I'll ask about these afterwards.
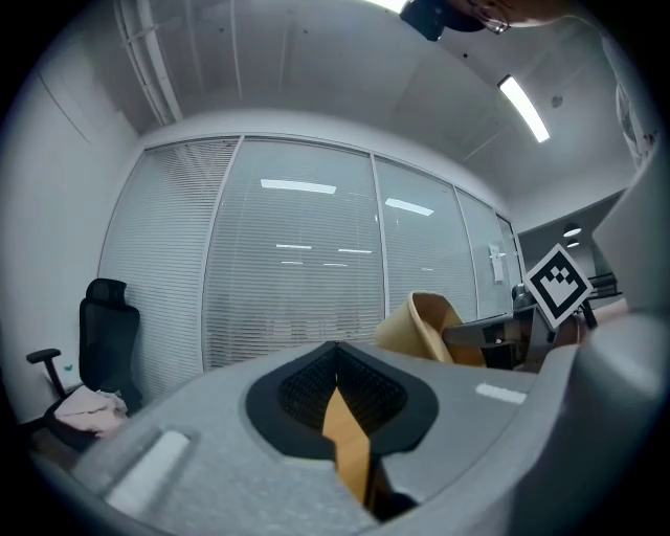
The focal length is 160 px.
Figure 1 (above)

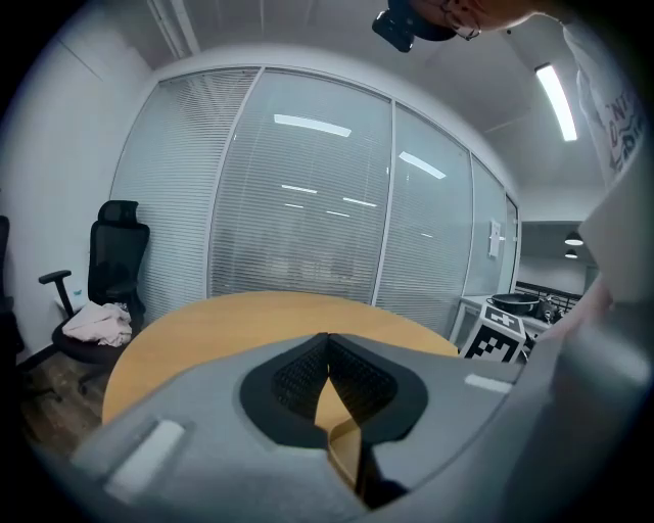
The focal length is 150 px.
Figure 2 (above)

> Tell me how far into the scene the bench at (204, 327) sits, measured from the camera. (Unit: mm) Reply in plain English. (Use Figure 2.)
The depth at the bench at (204, 327) is 360 mm.
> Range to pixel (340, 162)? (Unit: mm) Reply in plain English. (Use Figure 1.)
The camera sees pixel (340, 162) at a depth of 1143 mm.
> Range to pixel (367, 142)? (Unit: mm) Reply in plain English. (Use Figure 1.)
Pixel (367, 142) lies at roughly 1277 mm from the camera.
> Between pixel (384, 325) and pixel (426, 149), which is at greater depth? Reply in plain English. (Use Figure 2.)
Of pixel (384, 325) and pixel (426, 149), the camera is farther from pixel (426, 149).
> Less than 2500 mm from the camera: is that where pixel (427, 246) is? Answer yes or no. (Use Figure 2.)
yes
